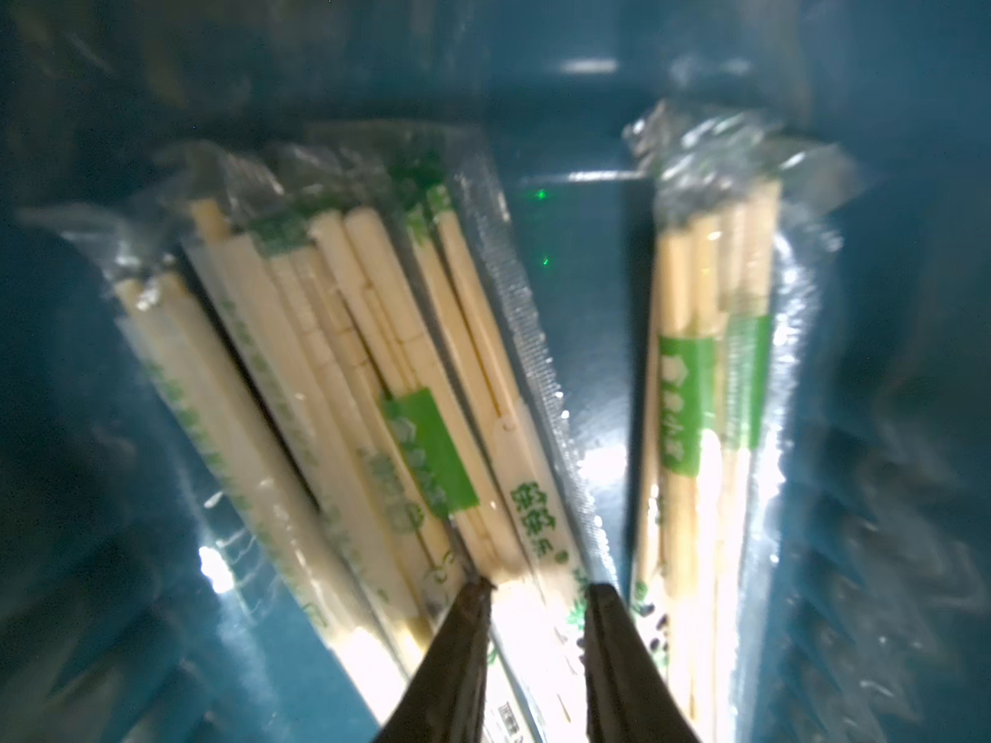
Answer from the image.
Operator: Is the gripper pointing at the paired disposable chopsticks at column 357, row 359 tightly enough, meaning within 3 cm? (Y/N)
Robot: N
